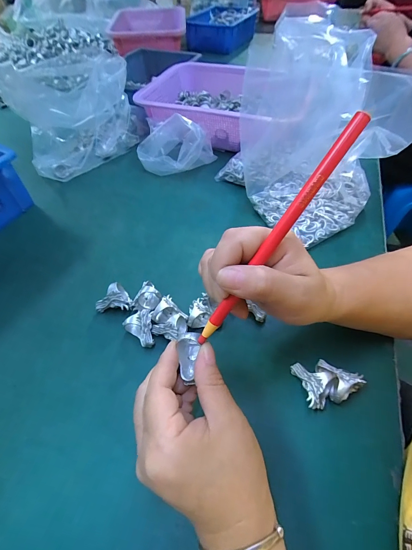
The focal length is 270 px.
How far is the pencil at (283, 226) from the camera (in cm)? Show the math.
Edges: (365, 112), (198, 342)
Real size parallel to the image plane ≈ 18.0 cm
Size in pixels = sqrt((365 - 198)^2 + (342 - 112)^2) = 284 px
Depth = focal length * real size / size in pixels = 270 * 18.0 / 284 = 17.1 cm
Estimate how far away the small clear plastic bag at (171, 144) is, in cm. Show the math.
Edges: (139, 159), (206, 134)
Real size parallel to the image plane ≈ 12.4 cm
Size in pixels = sqrt((206 - 139)^2 + (159 - 134)^2) = 72 px
Depth = focal length * real size / size in pixels = 270 * 12.4 / 72 = 46.5 cm
